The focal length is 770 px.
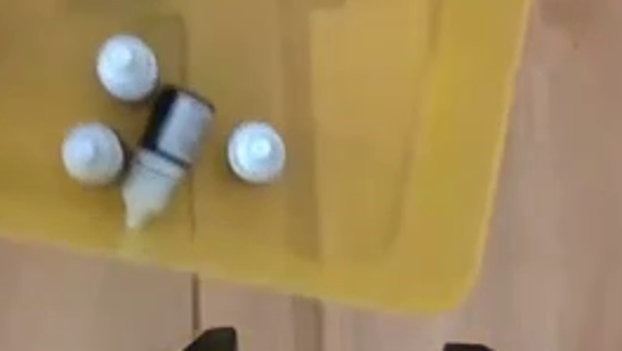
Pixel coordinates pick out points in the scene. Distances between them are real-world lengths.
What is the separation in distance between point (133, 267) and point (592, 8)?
193mm

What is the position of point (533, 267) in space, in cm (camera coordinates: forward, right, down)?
(28.3, 8.2, 3.4)

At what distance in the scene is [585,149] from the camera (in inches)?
11.36

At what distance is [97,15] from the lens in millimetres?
267

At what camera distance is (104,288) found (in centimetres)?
26.1

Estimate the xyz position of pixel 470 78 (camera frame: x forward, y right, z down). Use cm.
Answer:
(28.3, 5.7, -3.5)

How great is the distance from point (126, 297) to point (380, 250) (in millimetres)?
92

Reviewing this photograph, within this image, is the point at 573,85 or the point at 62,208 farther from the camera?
the point at 573,85

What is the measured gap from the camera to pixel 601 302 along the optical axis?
0.938ft

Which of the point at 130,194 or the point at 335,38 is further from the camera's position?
the point at 335,38

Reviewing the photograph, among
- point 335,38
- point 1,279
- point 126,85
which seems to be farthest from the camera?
point 335,38

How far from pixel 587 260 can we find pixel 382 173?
84 millimetres

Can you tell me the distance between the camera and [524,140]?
0.285 m

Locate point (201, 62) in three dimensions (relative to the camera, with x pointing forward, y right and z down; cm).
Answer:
(27.1, -3.9, -3.9)

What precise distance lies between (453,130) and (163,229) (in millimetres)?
110

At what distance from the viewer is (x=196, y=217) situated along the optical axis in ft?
0.876

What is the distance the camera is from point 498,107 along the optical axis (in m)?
0.222

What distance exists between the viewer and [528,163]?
285mm

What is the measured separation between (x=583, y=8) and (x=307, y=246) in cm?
13.5

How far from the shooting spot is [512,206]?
11.16 inches

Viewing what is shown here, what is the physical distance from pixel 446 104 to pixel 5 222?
0.161 m

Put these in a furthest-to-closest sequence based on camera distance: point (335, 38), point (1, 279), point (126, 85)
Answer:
point (335, 38)
point (1, 279)
point (126, 85)

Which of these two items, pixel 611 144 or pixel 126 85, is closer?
pixel 126 85
